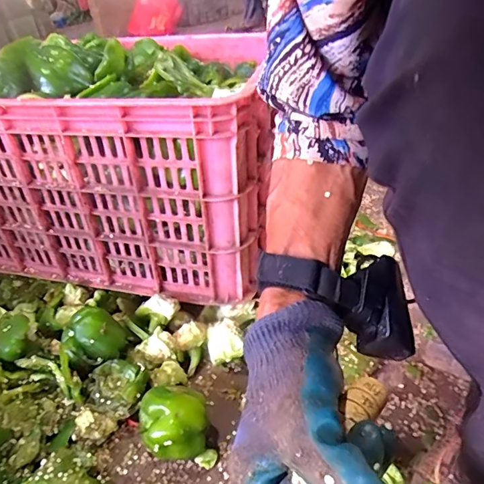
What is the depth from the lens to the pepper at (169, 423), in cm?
44.8
